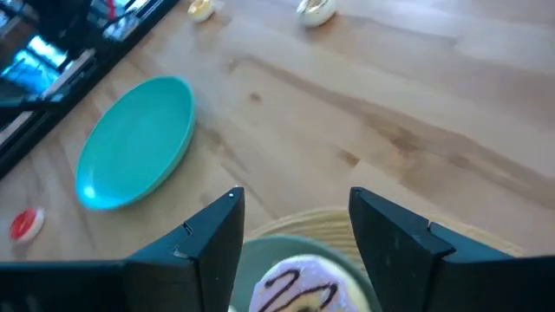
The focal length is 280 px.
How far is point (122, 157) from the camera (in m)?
0.388
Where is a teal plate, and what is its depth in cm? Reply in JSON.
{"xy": [140, 139], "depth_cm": 39.2}
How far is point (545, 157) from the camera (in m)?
0.191
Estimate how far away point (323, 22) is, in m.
0.351
